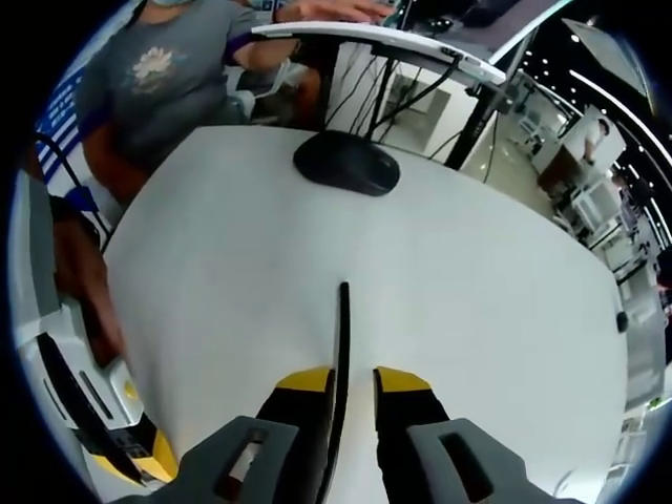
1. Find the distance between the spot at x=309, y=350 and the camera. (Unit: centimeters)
Approx. 13.1 centimeters
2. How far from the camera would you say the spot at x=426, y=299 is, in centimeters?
Approx. 16.2 centimeters
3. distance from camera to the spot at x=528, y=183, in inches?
Approx. 79.5 inches
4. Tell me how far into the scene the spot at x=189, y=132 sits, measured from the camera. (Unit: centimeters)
Approx. 34.0 centimeters
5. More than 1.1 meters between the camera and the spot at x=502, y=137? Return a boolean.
True
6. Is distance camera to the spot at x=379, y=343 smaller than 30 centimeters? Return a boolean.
True
